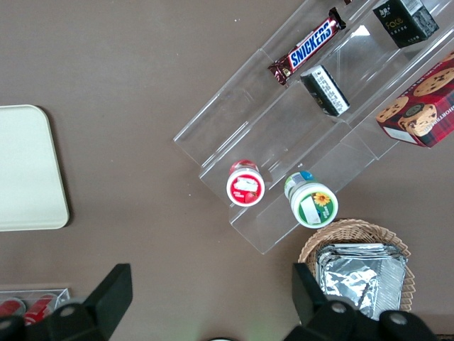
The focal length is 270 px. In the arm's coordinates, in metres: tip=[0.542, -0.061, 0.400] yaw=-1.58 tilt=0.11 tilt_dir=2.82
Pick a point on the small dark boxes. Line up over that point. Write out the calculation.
Small dark boxes: at (406, 21)
Spot straight below the gripper: (233, 150)
Offset right in the picture: about 0.238 m
Offset up in the picture: about 0.192 m
Picture right, in the arm's axes = (cos(yaw), sin(yaw)) = (cos(-1.58), sin(-1.58)) = (-0.009, -1.000)
Picture up, in the arm's axes = (-sin(yaw), cos(yaw)) = (1.000, -0.009)
Move = offset right * picture right + offset up * picture up = 0.238 * (-0.009, -1.000) + 0.192 * (1.000, -0.009) = (0.190, -0.240) m
New position = tip + move = (0.542, -0.061) + (0.190, -0.240) = (0.732, -0.301) m
Length of the move = sqrt(0.190^2 + (-0.240)^2) = 0.306 m
Already lined up (within 0.02 m)? 0.306 >= 0.02, so no
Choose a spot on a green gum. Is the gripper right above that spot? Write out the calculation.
Green gum: at (311, 203)
Spot straight below the gripper: (233, 150)
Offset right in the picture: about 0.100 m
Offset up in the picture: about -0.030 m
Picture right, in the arm's axes = (cos(yaw), sin(yaw)) = (cos(-1.58), sin(-1.58)) = (-0.009, -1.000)
Picture up, in the arm's axes = (-sin(yaw), cos(yaw)) = (1.000, -0.009)
Move = offset right * picture right + offset up * picture up = 0.100 * (-0.009, -1.000) + (-0.030) * (1.000, -0.009) = (-0.031, -0.100) m
New position = tip + move = (0.542, -0.061) + (-0.031, -0.100) = (0.511, -0.161) m
Length of the move = sqrt((-0.031)^2 + (-0.100)^2) = 0.105 m
Lined up (within 0.02 m)? 0.105 >= 0.02, so no
